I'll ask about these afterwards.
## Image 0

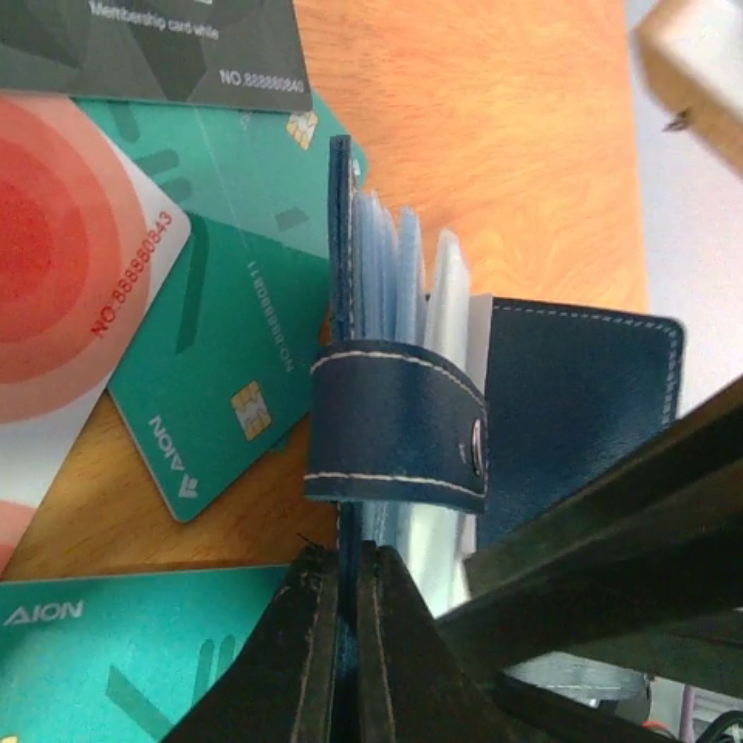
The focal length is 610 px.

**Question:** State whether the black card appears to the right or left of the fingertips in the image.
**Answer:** left

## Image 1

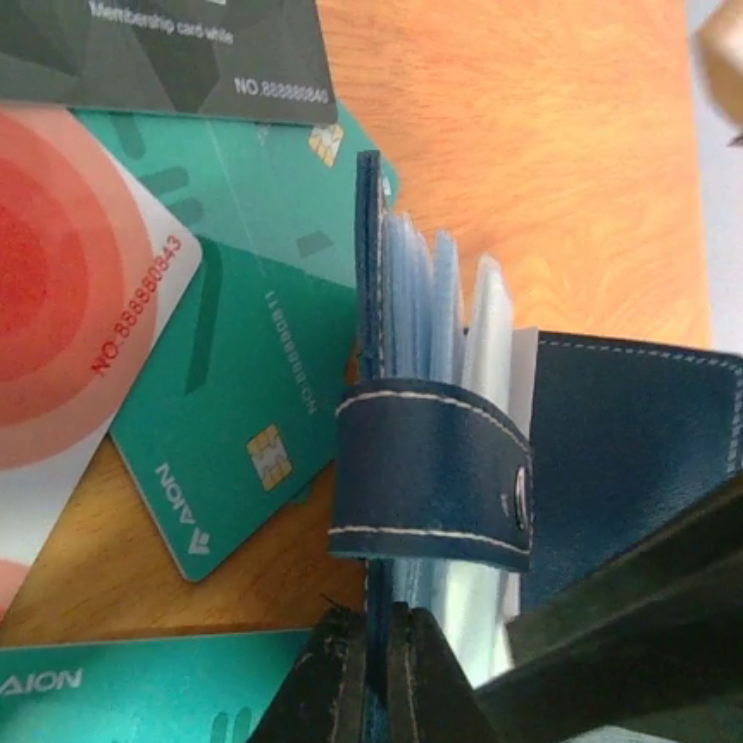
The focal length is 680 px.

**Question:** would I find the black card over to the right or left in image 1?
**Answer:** left

